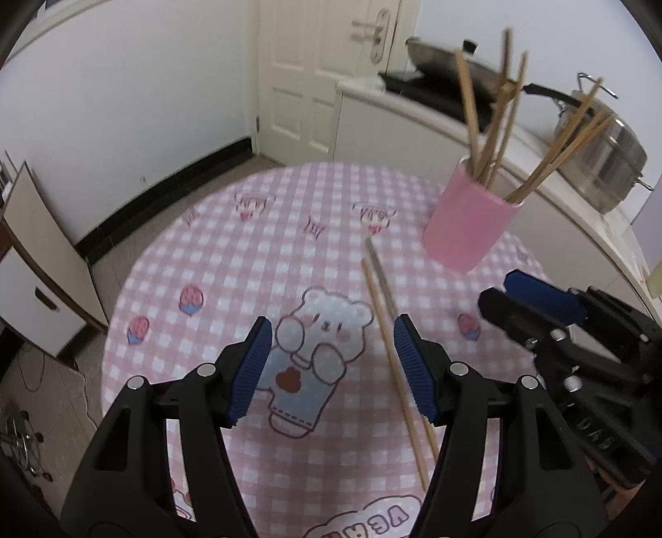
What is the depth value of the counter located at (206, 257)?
244mm
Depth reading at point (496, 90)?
388mm
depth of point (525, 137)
533mm
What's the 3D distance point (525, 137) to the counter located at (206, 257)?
830mm
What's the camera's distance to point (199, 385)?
65mm
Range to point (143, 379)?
61mm
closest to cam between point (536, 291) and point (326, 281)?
point (536, 291)
